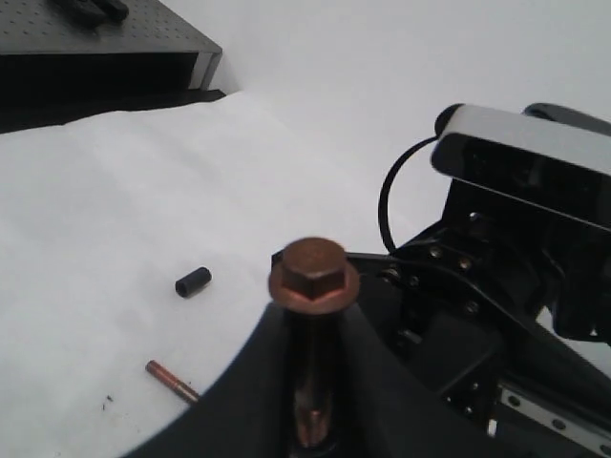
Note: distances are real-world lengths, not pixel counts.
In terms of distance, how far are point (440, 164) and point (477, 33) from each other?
21.56 inches

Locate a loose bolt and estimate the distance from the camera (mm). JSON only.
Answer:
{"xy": [173, 379], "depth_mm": 364}

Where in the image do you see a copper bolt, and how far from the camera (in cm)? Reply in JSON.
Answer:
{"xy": [314, 277], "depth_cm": 8.8}

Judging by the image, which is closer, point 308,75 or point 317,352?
point 317,352

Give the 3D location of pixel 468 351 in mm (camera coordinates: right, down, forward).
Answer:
(56, 50, 165)

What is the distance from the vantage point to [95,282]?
0.406 metres

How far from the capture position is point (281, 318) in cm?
10.3

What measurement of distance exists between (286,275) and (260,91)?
790 millimetres

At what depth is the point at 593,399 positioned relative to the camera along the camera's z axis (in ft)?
0.532

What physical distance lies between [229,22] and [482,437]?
33.84 inches

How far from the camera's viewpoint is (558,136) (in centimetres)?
16.7

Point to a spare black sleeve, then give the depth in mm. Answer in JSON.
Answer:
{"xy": [193, 281], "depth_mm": 444}

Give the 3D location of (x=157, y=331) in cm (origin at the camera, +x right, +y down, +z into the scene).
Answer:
(-12.5, 10.3, 39.7)

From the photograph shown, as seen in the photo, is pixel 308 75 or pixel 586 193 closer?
pixel 586 193

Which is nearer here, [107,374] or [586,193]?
[586,193]

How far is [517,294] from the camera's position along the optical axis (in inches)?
7.59

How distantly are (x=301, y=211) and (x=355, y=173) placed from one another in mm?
184

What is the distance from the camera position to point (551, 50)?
62.4cm

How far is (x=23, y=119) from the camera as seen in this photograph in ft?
1.754

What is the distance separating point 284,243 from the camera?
581mm
